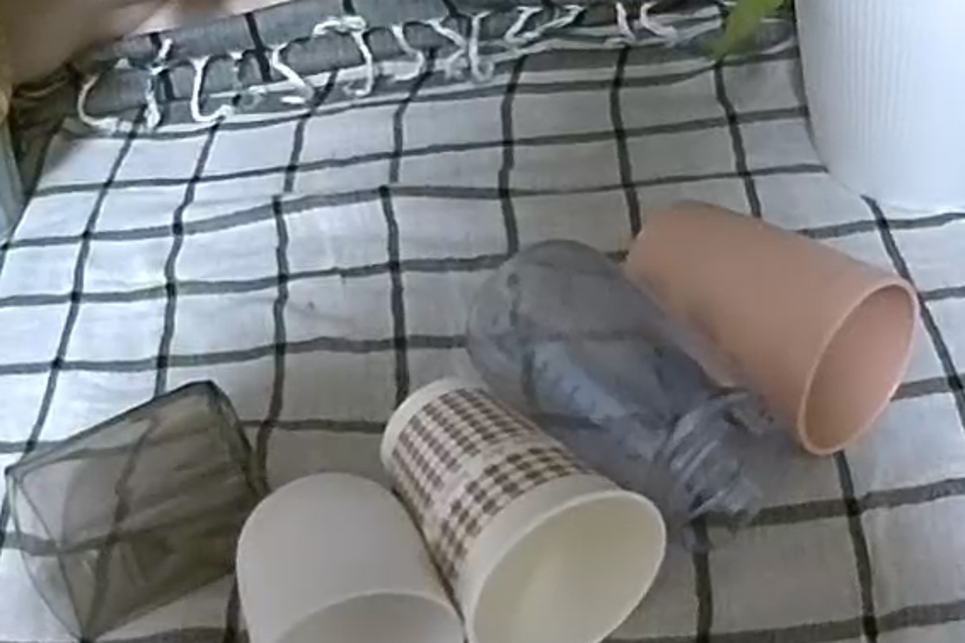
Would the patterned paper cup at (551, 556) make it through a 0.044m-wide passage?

No.

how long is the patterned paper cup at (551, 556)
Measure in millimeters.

Approximately 101mm.

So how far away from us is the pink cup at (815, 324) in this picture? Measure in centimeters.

Approximately 35.4cm.

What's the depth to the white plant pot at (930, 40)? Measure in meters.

Approximately 0.409m.

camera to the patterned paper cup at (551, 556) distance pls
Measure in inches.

Approximately 12.7in.

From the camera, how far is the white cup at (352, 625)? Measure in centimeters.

Approximately 31.0cm.

